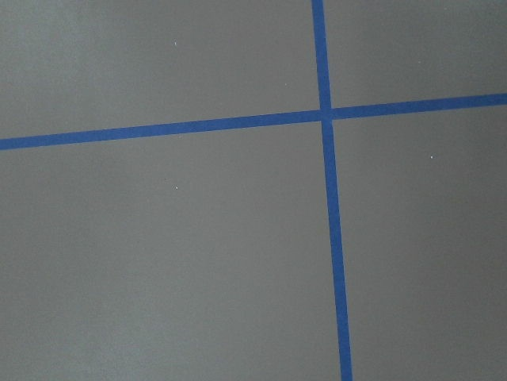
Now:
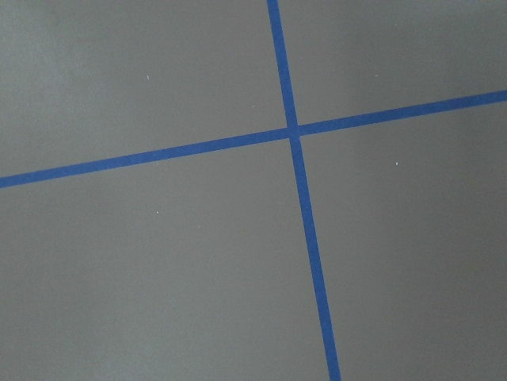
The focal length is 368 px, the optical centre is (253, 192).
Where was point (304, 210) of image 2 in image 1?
[330, 198]
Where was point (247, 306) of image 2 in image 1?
[263, 292]
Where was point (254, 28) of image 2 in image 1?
[293, 0]
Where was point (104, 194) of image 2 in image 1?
[121, 165]
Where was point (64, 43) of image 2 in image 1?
out of view
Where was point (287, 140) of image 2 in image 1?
[319, 122]
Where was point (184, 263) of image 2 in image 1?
[200, 243]
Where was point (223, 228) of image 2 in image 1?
[244, 209]
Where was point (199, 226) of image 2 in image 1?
[219, 206]
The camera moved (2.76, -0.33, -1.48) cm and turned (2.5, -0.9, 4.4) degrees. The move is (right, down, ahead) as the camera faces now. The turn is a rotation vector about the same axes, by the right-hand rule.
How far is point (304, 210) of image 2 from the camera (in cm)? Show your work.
Match in image 1: (330, 198)
Lens distortion: small
Corrected for the turn = (330, 198) rotated by (-2.5, 0.9, -4.4) degrees = (337, 208)
Shift in x = 337 − 304 = 33 px
Pixels from centre = 337 − 253 = 84 px
Depth = (focal length × move right − pixels from centre × move ahead) ÷ shift = (368 × 2.76 − 84 × (-1.48)) ÷ 33 = (1015.68 − (-124.32)) ÷ 33 = 1140 ÷ 33 = 34.5 cm
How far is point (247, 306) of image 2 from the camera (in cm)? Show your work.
Match in image 1: (263, 292)
Lens distortion: small
Corrected for the turn = (263, 292) rotated by (-2.5, 0.9, -4.4) degrees = (277, 308)
Shift in x = 277 − 247 = 30 px
Pixels from centre = 277 − 253 = 24 px
Depth = (focal length × move right − pixels from centre × move ahead) ÷ shift = (368 × 2.76 − 24 × (-1.48)) ÷ 30 = (1015.68 − (-35.52)) ÷ 30 = 1051.2 ÷ 30 = 35.0 cm
